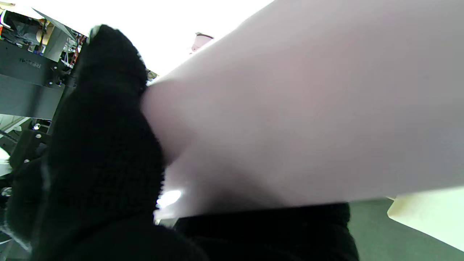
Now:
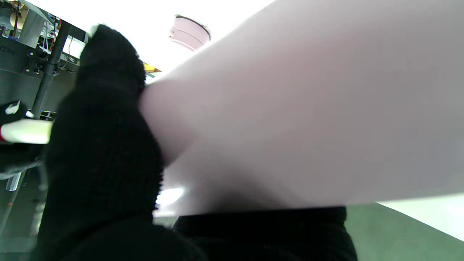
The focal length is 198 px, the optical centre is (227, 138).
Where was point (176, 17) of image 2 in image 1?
[197, 35]
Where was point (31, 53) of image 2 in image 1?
[55, 67]
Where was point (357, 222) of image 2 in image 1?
[378, 244]
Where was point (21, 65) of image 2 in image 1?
[44, 78]
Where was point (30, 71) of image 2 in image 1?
[53, 84]
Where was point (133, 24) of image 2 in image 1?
[154, 41]
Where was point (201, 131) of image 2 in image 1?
moved
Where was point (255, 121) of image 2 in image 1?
[318, 153]
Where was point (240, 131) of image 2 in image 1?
[300, 163]
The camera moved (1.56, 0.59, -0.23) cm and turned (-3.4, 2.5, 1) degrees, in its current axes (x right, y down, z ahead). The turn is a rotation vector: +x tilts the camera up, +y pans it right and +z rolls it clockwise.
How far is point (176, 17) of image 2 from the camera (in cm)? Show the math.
Match in image 1: (197, 35)
Lens distortion: small
Corrected for the turn = (197, 35) rotated by (3.4, -2.5, -1) degrees = (185, 19)
Parallax in x = 185 - 176 = 9 px, too small to triangulate
Depth by eye ~ 32.7 cm
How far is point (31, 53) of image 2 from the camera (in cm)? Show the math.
Match in image 1: (55, 67)
Lens distortion: small
Corrected for the turn = (55, 67) rotated by (3.4, -2.5, -1) degrees = (33, 53)
Parallax in x = 33 - 31 = 2 px, too small to triangulate
Depth by eye ~ 80.7 cm
